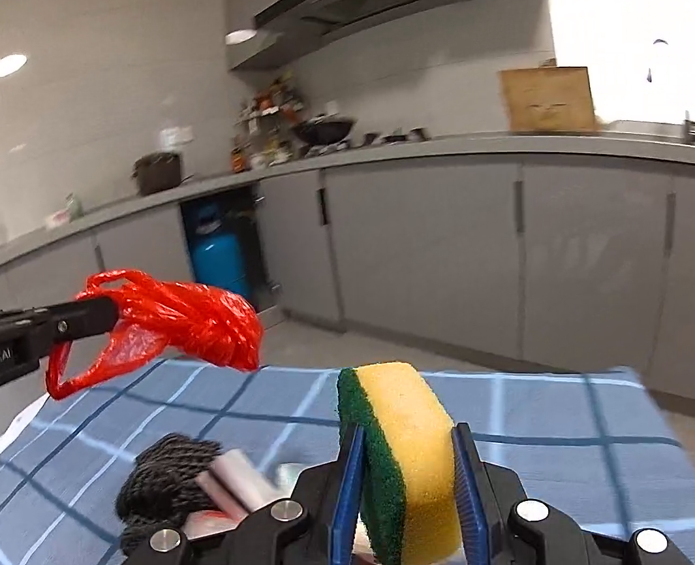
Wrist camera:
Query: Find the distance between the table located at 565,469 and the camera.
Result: Roughly 27.4 cm
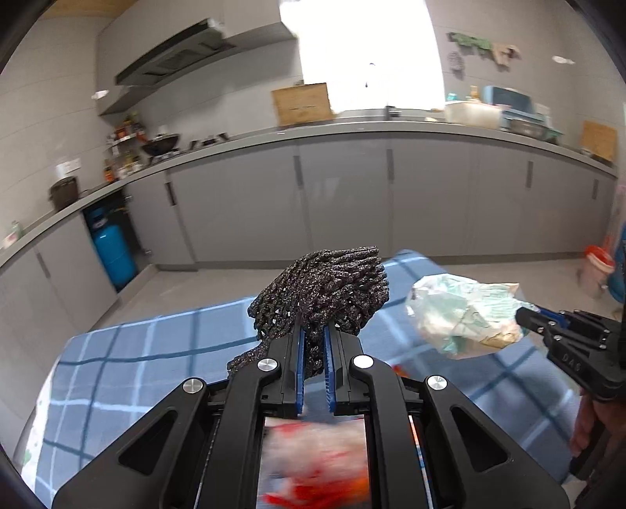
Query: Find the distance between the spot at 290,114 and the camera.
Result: Roughly 130.5 cm
